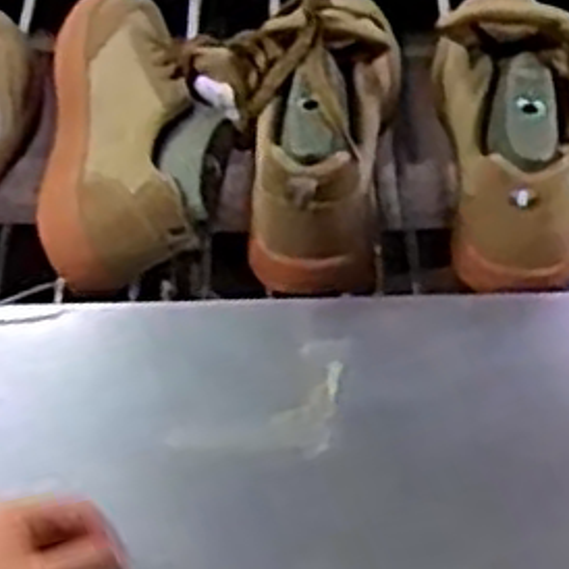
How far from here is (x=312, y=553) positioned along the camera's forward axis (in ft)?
2.278

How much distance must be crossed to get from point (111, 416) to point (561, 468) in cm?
25.8

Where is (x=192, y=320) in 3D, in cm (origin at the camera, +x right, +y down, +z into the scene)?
(-5.8, 2.3, 82.0)

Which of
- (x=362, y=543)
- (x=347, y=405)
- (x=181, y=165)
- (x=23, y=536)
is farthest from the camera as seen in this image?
(x=181, y=165)

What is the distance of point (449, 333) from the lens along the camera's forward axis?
79.3cm

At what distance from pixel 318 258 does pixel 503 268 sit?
0.119m

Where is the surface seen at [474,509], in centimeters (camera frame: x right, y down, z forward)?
(10.2, 12.1, 71.0)

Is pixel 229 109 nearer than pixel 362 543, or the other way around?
pixel 362 543

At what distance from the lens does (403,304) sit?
0.819 meters

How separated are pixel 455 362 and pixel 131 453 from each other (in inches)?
7.81

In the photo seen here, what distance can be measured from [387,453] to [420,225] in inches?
30.64

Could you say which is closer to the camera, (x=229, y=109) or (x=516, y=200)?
(x=516, y=200)

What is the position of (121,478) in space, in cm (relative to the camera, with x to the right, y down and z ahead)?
(-9.2, 11.0, 73.5)

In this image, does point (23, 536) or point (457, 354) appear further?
point (457, 354)

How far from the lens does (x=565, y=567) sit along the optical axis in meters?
0.676

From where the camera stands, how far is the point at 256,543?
27.66 inches

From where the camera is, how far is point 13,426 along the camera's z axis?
2.506 ft

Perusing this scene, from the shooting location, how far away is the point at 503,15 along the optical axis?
2.767 feet

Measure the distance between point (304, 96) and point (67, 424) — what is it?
259 mm

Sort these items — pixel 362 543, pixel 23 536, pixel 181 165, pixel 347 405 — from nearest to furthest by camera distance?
1. pixel 23 536
2. pixel 362 543
3. pixel 347 405
4. pixel 181 165

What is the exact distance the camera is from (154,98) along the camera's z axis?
93.2 centimetres

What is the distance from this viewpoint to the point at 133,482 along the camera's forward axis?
0.732 m

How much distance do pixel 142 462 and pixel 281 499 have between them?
8.4 cm
